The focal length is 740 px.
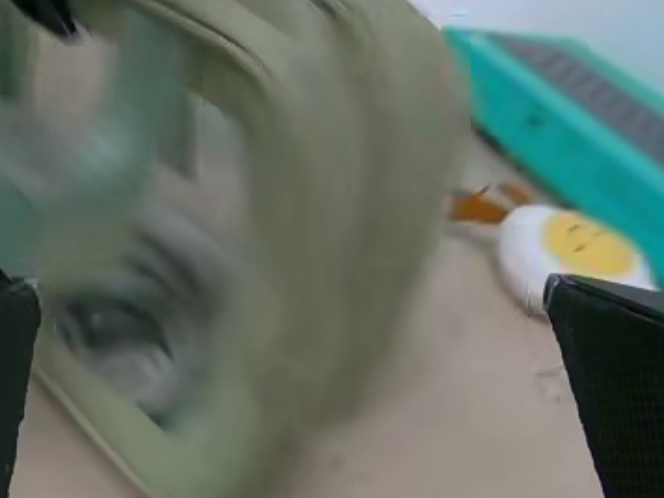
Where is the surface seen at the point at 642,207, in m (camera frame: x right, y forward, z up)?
(0.176, 0.447, 0.025)

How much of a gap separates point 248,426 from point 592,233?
0.874 ft

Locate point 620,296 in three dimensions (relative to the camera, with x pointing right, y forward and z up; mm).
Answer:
(33, 91, -5)

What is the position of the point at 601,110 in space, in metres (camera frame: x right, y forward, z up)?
(0.177, 0.510, 0.092)

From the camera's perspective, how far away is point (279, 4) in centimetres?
16.6

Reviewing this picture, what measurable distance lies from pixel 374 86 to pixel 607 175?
1.078 feet

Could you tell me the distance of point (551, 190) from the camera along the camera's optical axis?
0.494 meters

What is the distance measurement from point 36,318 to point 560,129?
434 millimetres

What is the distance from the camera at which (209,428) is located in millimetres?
205

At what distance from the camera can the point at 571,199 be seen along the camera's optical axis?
1.581ft

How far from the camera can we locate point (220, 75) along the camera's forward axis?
0.161 m

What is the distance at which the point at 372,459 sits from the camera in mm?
263

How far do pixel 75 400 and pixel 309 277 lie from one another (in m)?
0.105

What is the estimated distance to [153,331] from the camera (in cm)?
21.2

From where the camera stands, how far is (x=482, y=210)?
1.390ft

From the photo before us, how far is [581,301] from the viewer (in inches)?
3.90

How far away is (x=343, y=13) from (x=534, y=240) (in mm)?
249
